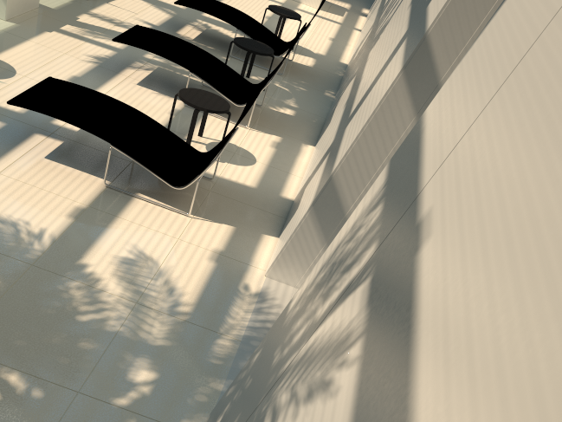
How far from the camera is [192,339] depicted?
5344mm

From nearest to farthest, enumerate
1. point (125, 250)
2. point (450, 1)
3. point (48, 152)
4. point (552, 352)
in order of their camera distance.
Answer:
point (552, 352)
point (450, 1)
point (125, 250)
point (48, 152)

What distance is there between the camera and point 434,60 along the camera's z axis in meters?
5.59

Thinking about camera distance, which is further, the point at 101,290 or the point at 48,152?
the point at 48,152

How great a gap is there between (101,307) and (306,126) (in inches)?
210

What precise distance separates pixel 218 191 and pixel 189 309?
2175 millimetres

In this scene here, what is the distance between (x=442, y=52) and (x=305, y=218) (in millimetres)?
1570

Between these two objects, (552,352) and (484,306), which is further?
(484,306)

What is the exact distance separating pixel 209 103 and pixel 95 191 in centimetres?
186

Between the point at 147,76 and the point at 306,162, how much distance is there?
2.42 meters

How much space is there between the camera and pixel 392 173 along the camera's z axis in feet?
11.7

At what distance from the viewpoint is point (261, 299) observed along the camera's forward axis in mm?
6109

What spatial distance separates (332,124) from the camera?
9.04 meters

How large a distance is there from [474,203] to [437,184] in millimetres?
519

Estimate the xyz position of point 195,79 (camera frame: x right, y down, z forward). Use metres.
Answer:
(-1.13, -1.68, 10.41)

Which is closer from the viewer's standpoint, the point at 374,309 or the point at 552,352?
the point at 552,352

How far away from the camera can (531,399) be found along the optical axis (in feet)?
3.93

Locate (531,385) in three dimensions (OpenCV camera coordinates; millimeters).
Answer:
(413, 284, 1229)

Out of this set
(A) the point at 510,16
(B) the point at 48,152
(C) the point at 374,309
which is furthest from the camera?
(B) the point at 48,152

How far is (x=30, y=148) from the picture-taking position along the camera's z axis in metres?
7.20

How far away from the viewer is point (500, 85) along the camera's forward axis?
105 inches

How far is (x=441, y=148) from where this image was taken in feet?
9.62

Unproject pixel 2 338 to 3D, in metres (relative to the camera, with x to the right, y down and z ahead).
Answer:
(-1.79, 0.80, 4.72)
